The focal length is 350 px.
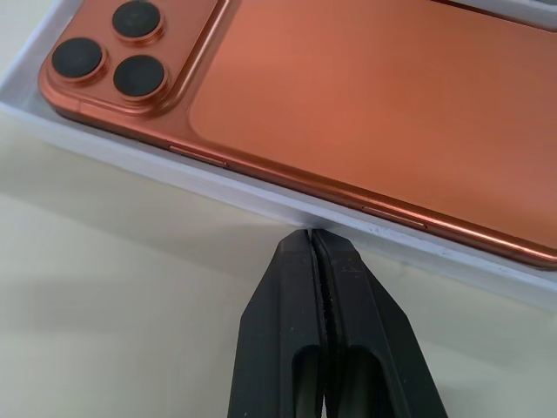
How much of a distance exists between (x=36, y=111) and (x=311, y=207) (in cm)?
8.3

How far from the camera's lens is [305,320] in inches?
2.37

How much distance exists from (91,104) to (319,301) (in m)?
0.08

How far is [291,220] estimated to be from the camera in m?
0.10

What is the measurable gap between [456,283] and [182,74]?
0.331 ft

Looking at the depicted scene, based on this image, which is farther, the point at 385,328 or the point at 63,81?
the point at 63,81

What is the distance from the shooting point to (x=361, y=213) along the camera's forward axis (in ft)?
0.29

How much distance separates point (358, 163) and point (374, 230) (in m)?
0.02

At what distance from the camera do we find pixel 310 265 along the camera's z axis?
2.85 inches

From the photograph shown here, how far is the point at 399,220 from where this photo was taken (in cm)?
8.6

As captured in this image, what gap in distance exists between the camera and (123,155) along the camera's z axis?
0.10 metres

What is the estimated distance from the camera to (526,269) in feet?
0.28

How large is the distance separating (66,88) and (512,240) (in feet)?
0.39

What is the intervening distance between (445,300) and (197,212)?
0.08 m

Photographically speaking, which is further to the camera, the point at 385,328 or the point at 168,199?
the point at 168,199

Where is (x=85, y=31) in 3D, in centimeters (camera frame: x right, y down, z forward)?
(-5.4, -5.1, 9.6)

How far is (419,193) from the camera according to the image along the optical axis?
0.282 feet

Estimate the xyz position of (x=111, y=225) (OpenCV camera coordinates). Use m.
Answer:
(-0.050, 0.004, 0.103)

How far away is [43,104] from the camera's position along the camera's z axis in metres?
0.10

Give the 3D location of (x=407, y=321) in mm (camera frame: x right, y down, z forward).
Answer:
(24, 21, 63)
